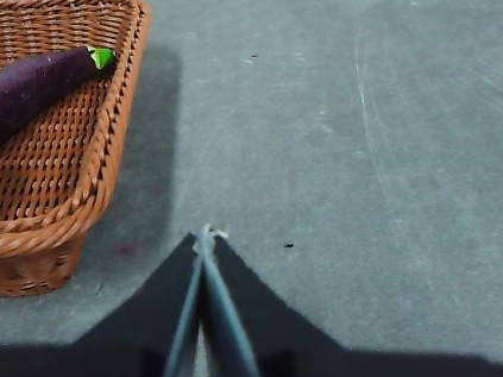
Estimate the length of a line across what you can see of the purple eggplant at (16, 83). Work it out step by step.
True span ≈ 3.7 cm
Endpoints: (5, 67), (38, 113)
Apparent span = √((38 − 5)² + (113 − 67)²) = 57 px
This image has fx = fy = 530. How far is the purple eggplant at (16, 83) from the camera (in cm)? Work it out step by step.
Depth = focal length × true span ÷ apparent span = 530 × 3.7 ÷ 57 = 34.4 cm
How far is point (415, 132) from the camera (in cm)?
38.3
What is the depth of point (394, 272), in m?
0.277
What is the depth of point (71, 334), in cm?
25.0
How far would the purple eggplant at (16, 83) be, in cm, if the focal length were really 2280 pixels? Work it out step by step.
Depth = focal length × true span ÷ apparent span = 2280 × 3.7 ÷ 57 = 148.0 cm
